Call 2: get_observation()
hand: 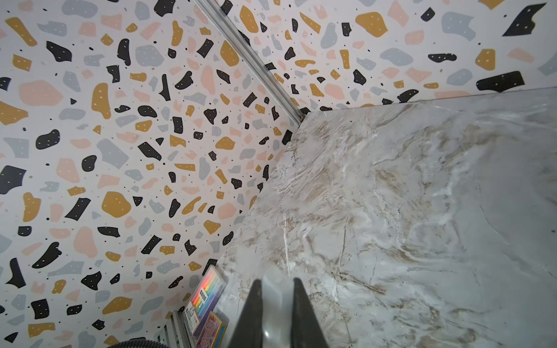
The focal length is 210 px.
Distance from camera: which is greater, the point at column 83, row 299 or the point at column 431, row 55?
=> Looks like the point at column 83, row 299.
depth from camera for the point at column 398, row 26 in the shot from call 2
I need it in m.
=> I'd say 0.38 m.
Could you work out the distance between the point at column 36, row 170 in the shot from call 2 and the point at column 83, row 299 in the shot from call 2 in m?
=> It comes to 0.31 m.
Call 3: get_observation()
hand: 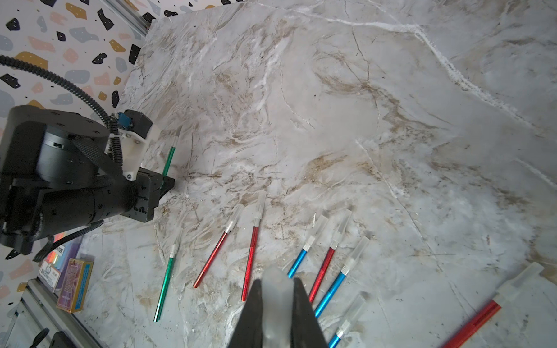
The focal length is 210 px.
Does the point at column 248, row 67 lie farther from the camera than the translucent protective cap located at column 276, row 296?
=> Yes.
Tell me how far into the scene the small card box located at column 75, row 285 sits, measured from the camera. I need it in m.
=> It's about 0.43 m away.
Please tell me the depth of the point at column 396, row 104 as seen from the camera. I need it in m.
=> Close to 0.28 m.
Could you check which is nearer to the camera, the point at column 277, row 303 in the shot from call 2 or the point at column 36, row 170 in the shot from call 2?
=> The point at column 277, row 303 in the shot from call 2 is closest.
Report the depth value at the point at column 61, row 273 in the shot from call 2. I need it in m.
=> Roughly 0.49 m from the viewpoint.
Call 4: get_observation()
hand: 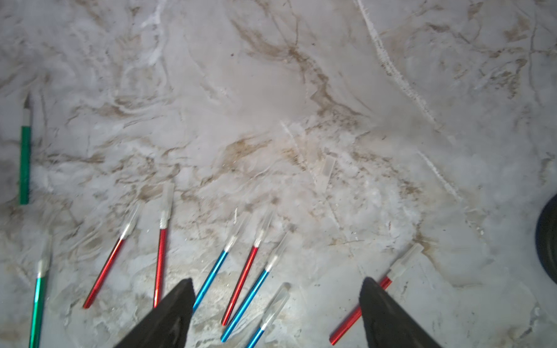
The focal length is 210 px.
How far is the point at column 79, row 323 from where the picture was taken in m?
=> I'd estimate 0.26 m.
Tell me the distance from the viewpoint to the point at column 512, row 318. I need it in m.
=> Its depth is about 0.23 m.
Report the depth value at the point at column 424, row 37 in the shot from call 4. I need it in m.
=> 0.24 m.
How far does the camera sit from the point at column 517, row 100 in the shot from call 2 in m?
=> Approximately 0.33 m.
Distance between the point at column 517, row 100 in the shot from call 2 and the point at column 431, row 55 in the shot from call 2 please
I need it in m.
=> Estimated: 0.15 m.
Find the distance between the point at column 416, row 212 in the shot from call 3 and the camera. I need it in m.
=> Somewhere near 0.24 m.
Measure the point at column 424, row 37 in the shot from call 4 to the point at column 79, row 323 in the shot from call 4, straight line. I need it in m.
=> My estimate is 0.53 m.
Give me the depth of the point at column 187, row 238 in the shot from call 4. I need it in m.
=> About 0.25 m.
